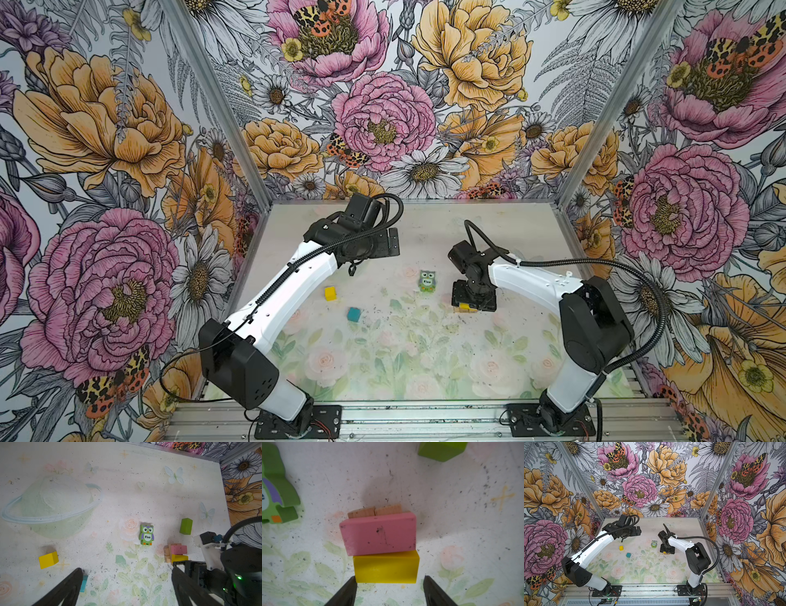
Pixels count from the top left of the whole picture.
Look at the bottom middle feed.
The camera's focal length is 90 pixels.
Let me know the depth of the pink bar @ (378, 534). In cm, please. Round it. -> 7
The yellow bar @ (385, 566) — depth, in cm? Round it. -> 8
